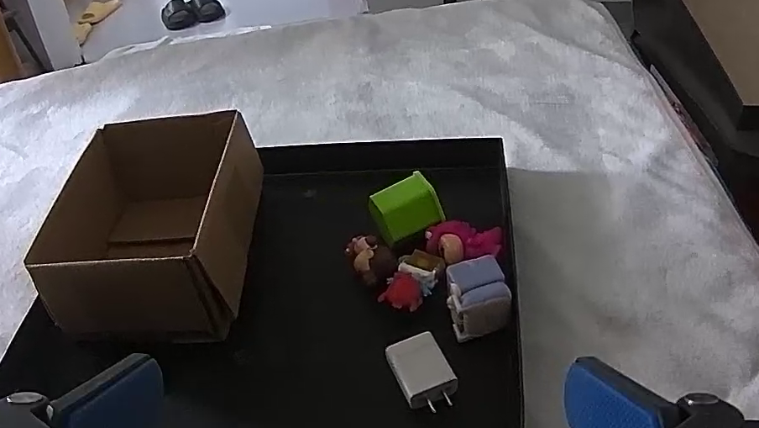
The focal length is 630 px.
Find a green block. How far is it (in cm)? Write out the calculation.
Position in the image: (408, 207)
Edge pixels: (374, 222), (436, 193)
Size in the image = √((436 - 374)² + (222 - 193)²) = 68 px
Actual size ≈ 5.8 cm
Depth = focal length · actual size / size in the image = 630 · 5.8 / 68 = 53.7 cm
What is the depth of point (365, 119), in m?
0.756
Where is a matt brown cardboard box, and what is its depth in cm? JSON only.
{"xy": [133, 192], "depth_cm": 63.5}
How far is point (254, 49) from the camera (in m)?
0.974
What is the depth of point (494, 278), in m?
0.461
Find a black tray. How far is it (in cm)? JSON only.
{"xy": [291, 404], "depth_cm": 44.8}
